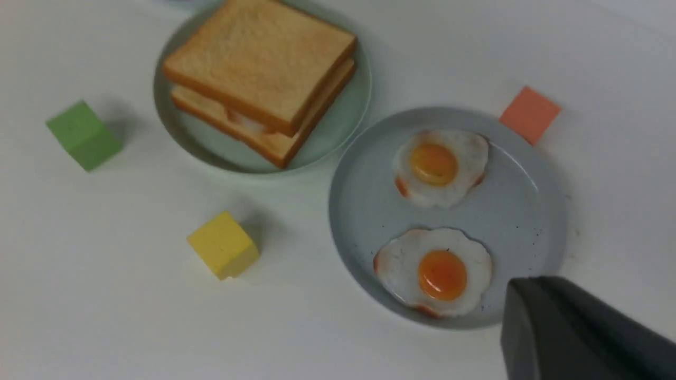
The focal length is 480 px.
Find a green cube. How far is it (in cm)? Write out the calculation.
Location: (87, 140)
Endpoints: (66, 151), (100, 120)
Size in the image = sqrt((100 - 66)^2 + (151 - 120)^2) = 46 px
Real size: about 3.4 cm
Depth = focal length * real size / size in the image = 480 * 3.4 / 46 = 35.5 cm
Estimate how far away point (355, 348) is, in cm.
35.1
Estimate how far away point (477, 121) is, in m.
0.411
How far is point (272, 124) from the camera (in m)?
0.373
